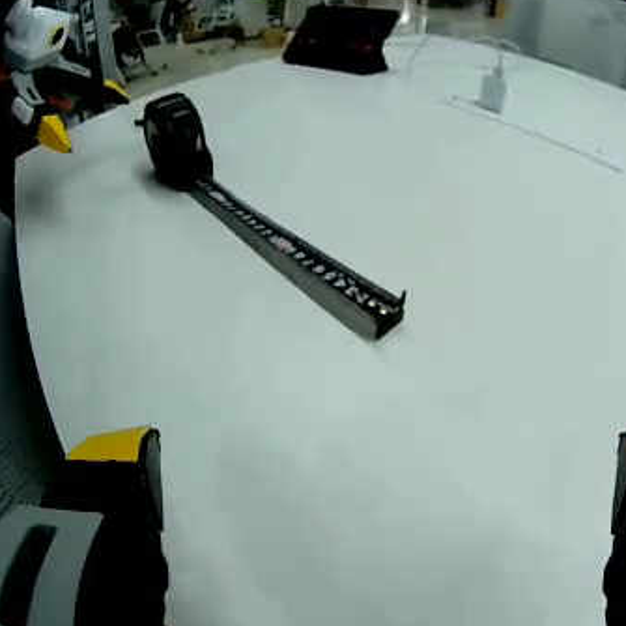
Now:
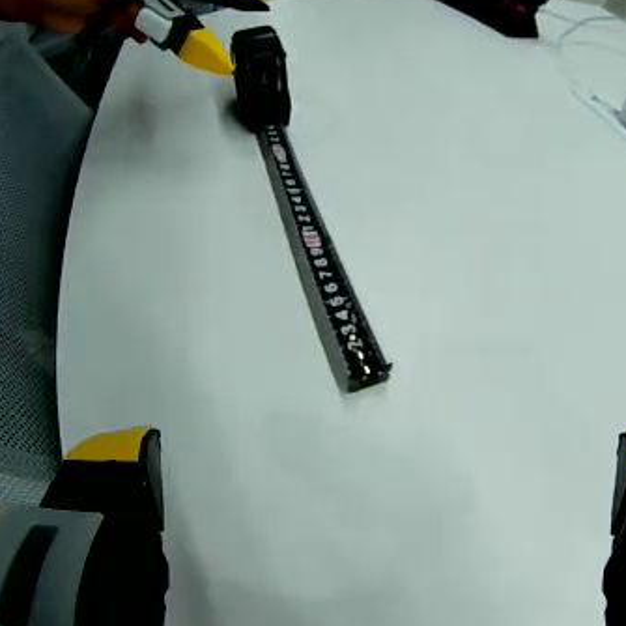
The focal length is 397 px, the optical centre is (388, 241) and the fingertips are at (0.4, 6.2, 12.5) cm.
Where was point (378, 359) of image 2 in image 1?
[389, 299]
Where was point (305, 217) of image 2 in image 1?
[266, 231]
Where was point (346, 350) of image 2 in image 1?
[359, 304]
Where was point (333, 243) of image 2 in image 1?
[302, 240]
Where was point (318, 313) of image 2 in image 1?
[315, 290]
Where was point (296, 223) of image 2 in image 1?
[260, 237]
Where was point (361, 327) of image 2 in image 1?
[362, 285]
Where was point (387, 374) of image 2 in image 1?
[402, 310]
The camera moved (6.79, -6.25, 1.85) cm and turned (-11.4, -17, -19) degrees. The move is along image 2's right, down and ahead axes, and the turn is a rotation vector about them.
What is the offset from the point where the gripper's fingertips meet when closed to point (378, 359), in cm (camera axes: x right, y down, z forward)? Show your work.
Match in image 1: (389, 299)
Lens distortion: small
With the camera's turn undone = (389, 299) rotated by (11.4, 17, 19) degrees = (501, 238)
Disparity in x = 501 - 378 = 123 px
Pixels from centre = 501 - 388 = 113 px
Depth = (focal length · move right - pixels from centre · move ahead) / disparity = (397 · 6.79 - 113 · 1.85) / 123 = (2695.63 - 209.05) / 123 = 2486.58 / 123 = 20.2 cm
Right of the camera ≈ -0.5 cm
Down from the camera ≈ 6.2 cm
From the fingertips = (right, down, depth) - fingertips = (-0.5, 6.2, 20.2) - (0.4, 6.2, 12.5) = (-0.9, 0.0, 7.7) cm
Between the fingers? no
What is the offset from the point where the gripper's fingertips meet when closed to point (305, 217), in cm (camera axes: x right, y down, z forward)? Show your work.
Match in image 1: (266, 231)
Lens distortion: small
With the camera's turn undone = (266, 231) rotated by (11.4, 17, 19) degrees = (407, 134)
Disparity in x = 407 - 305 = 102 px
Pixels from centre = 407 - 388 = 19 px
Depth = (focal length · move right - pixels from centre · move ahead) / disparity = (397 · 6.79 - 19 · 1.85) / 102 = (2695.63 - 35.15) / 102 = 2660.48 / 102 = 26.1 cm
Right of the camera = (x - centre x) · depth / focal length = (305 - 388) · 26.1 / 397 = -5.5 cm
Down from the camera = (y - centre y) · depth / focal length = (217 - 241) · 26.1 / 397 = -1.6 cm
From the fingertips = (right, down, depth) - fingertips = (-5.5, -1.6, 26.1) - (0.4, 6.2, 12.5) = (-5.9, -7.8, 13.6) cm
Between the fingers? no
